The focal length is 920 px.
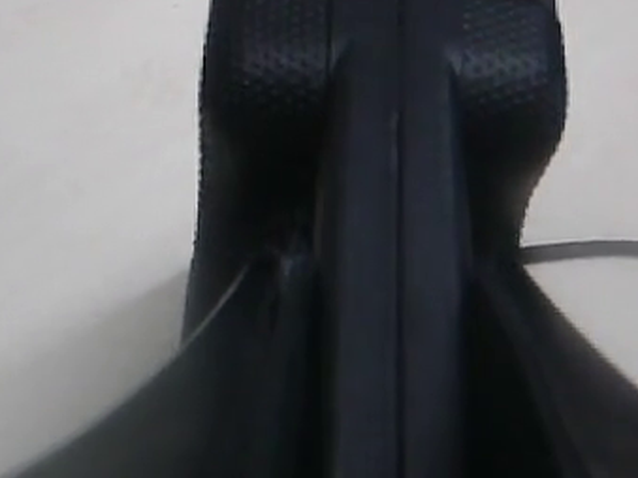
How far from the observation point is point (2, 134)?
0.349 meters

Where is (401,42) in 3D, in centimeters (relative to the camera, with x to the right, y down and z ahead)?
(1.1, -2.7, 12.6)

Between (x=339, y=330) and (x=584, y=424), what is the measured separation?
3.6cm

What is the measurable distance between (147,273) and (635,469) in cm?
28.0

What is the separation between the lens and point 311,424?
0.339 feet

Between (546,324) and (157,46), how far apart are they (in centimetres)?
31.4

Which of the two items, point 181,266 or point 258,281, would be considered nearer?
point 258,281

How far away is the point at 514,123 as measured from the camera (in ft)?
0.426

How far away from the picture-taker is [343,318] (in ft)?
0.355

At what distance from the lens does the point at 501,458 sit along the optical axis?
97 millimetres

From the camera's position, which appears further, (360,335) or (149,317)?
(149,317)

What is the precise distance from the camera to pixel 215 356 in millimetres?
91

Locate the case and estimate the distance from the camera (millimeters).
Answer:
(382,0), 128 millimeters

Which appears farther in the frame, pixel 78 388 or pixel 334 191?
pixel 78 388

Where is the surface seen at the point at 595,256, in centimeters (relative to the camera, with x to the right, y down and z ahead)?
(11.7, 0.8, 38.9)

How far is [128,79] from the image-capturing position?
37.3 cm

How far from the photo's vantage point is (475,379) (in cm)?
10.8

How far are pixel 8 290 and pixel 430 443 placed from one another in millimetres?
249
